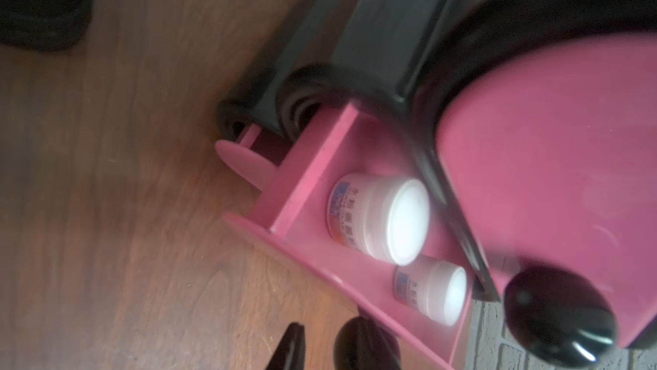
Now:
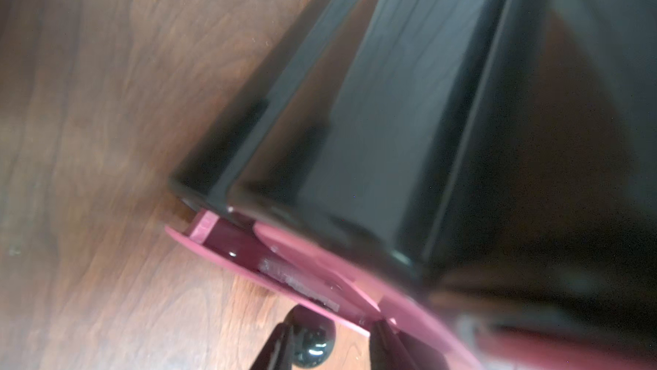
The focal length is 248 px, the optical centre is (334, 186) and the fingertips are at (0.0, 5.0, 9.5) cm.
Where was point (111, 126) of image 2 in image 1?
[172, 70]
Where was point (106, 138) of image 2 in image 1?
[168, 80]
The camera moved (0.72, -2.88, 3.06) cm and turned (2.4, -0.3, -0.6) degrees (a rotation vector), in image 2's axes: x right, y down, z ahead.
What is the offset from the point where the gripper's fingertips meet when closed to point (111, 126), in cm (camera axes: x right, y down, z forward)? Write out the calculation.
In image 1: (172, 70)
Lens distortion: small
With the camera's turn undone = (172, 70) rotated by (-2.4, 0.3, 0.6) degrees = (178, 81)
Shift in x = 178 - 111 = 67 px
Pixels from centre = 178 - 334 = -156 px
Depth = (focal length * move right - pixels from centre * move ahead) / shift = (248 * 0.72 - (-156) * 3.06) / 67 = (178.56 - (-477.36)) / 67 = 655.92 / 67 = 9.8 cm
Right of the camera = (x - centre x) * depth / focal length = (111 - 334) * 9.8 / 248 = -8.8 cm
Down from the camera = (y - centre y) * depth / focal length = (126 - 186) * 9.8 / 248 = -2.4 cm
From the fingertips = (right, down, depth) - fingertips = (-8.8, -2.4, 9.8) - (0.0, 5.0, 9.5) = (-8.8, -7.4, 0.3) cm
Between the fingers? no
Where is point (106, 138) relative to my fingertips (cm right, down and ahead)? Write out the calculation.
In image 1: (168, 80)
Lens distortion: small
With the camera's turn undone = (168, 80) rotated by (-2.4, 0.3, 0.6) degrees = (174, 91)
Shift in x = 174 - 106 = 68 px
Pixels from centre = 174 - 334 = -160 px
Depth = (focal length * move right - pixels from centre * move ahead) / shift = (248 * 0.72 - (-160) * 3.06) / 68 = (178.56 - (-489.6)) / 68 = 668.16 / 68 = 9.8 cm
Right of the camera = (x - centre x) * depth / focal length = (106 - 334) * 9.8 / 248 = -9.0 cm
Down from the camera = (y - centre y) * depth / focal length = (138 - 186) * 9.8 / 248 = -1.9 cm
From the fingertips = (right, down, depth) - fingertips = (-9.0, -1.9, 9.8) - (0.0, 5.0, 9.5) = (-9.0, -6.9, 0.3) cm
Between the fingers? no
